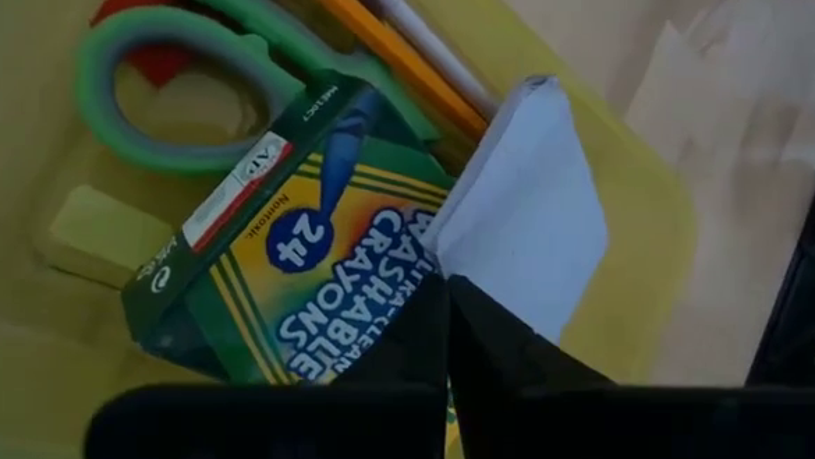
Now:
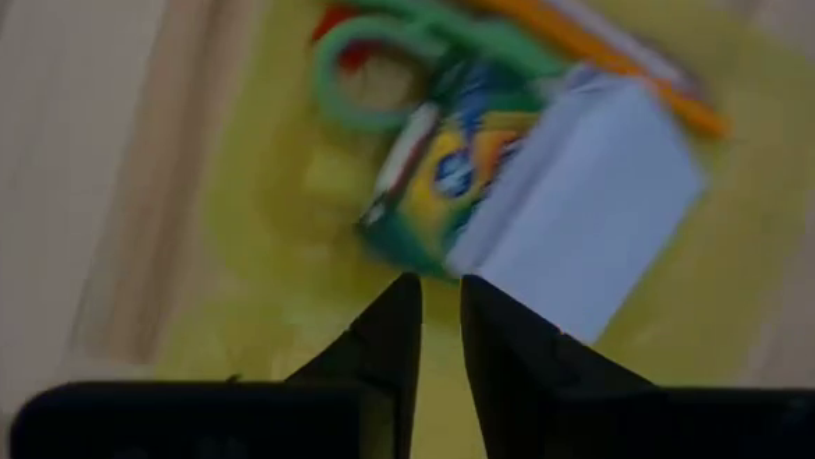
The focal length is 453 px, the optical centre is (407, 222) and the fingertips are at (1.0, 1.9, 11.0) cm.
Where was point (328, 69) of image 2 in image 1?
[101, 67]
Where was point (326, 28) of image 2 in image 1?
[114, 8]
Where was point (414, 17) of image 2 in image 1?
[250, 27]
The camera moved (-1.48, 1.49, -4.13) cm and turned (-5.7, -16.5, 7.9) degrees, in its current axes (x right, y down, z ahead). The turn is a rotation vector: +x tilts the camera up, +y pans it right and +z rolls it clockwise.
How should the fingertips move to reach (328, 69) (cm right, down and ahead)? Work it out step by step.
Match in image 1: (101, 67)
Lens distortion: small
Without the rotation = (101, 67) rotated by (5.7, 16.5, -7.9) degrees = (239, 72)
Shift in x = 239 − 328 = -89 px
Pixels from centre = 239 − 407 = -168 px
Depth = (focal length × move right − pixels from centre × move ahead) ÷ shift = (453 × (-1.48) − (-168) × (-4.13)) ÷ (-89) = (-670.44 − 693.84) ÷ (-89) = -1364.28 ÷ (-89) = 15.3 cm
Right of the camera = (x − centre x) × depth ÷ focal length = (328 − 407) × 15.3 ÷ 453 = -2.7 cm
Down from the camera = (y − centre y) × depth ÷ focal length = (69 − 222) × 15.3 ÷ 453 = -5.2 cm
Offset = (right, down, depth) − fingertips = (-2.7, -5.2, 15.3) − (1.0, 1.9, 11.0) = (-3.7, -7.1, 4.3) cm
Between the fingers? no
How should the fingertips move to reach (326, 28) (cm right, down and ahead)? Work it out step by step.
Match in image 1: (114, 8)
Lens distortion: small
Without the rotation = (114, 8) rotated by (5.7, 16.5, -7.9) degrees = (239, 15)
Shift in x = 239 − 326 = -87 px
Pixels from centre = 239 − 407 = -168 px
Depth = (focal length × move right − pixels from centre × move ahead) ÷ shift = (453 × (-1.48) − (-168) × (-4.13)) ÷ (-87) = (-670.44 − 693.84) ÷ (-87) = -1364.28 ÷ (-87) = 15.7 cm
Right of the camera = (x − centre x) × depth ÷ focal length = (326 − 407) × 15.7 ÷ 453 = -2.8 cm
Down from the camera = (y − centre y) × depth ÷ focal length = (28 − 222) × 15.7 ÷ 453 = -6.7 cm
Offset = (right, down, depth) − fingertips = (-2.8, -6.7, 15.7) − (1.0, 1.9, 11.0) = (-3.8, -8.6, 4.7) cm
Between the fingers? no
